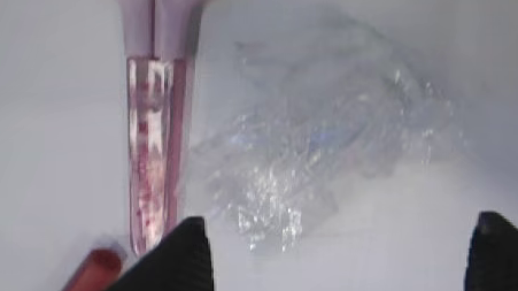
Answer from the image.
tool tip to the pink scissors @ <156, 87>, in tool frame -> 5.7 centimeters left, 0.3 centimeters up, 7.4 centimeters forward
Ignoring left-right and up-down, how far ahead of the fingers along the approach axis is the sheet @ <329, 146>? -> 6.6 centimeters
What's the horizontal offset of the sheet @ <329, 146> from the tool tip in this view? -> 0.1 centimeters left
